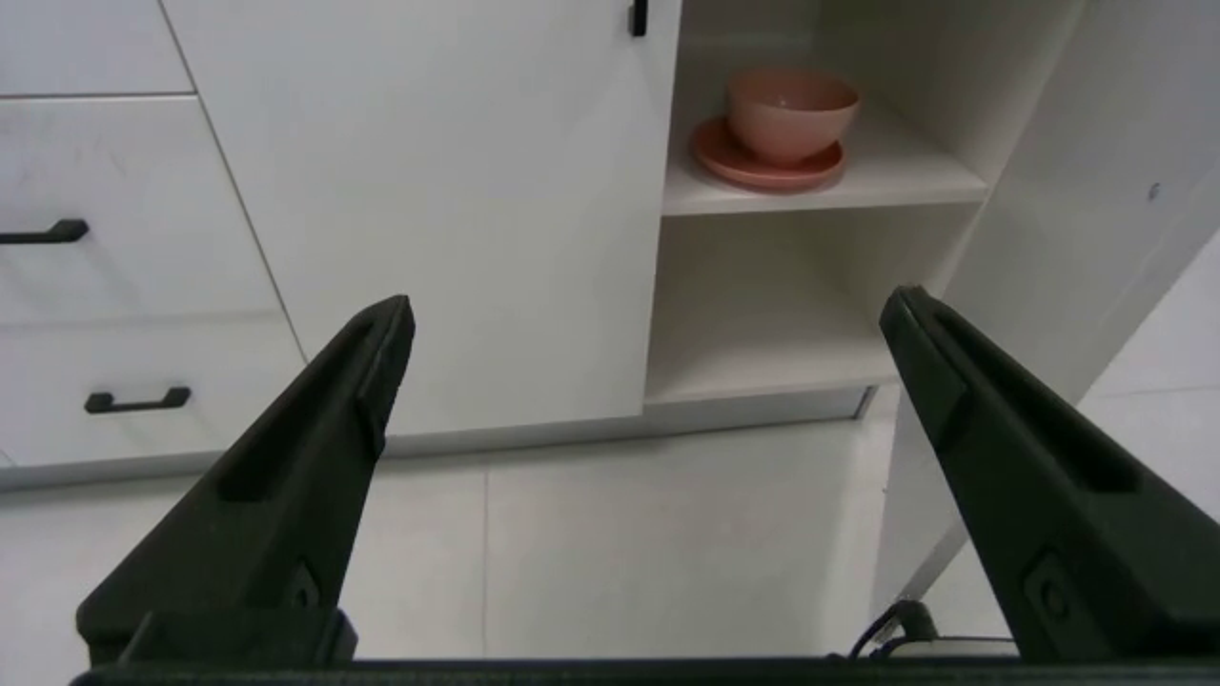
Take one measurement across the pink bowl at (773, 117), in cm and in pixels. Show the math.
Physical size ≈ 12.9 cm
Endpoints: (729, 117), (853, 117)
Apparent size = 853 − 729 = 124 px
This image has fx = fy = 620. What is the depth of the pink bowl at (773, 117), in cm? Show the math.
Depth = focal length × physical size / apparent size = 620 × 12.9 / 124 = 64.5 cm
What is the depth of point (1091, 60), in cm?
56.1
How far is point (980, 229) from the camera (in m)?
0.704
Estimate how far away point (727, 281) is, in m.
0.980
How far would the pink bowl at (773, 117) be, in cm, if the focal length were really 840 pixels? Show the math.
Depth = focal length × physical size / apparent size = 840 × 12.9 / 124 = 87.4 cm
